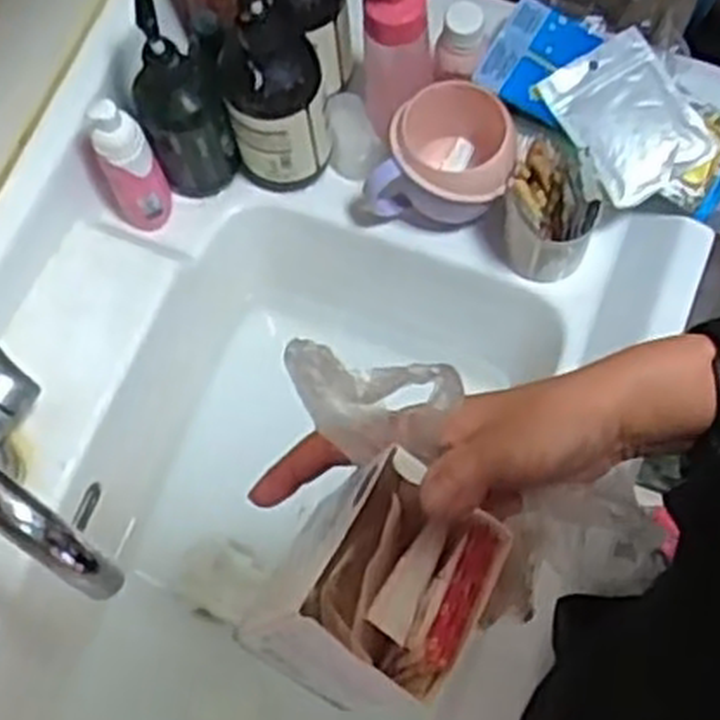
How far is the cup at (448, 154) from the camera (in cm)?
77.0
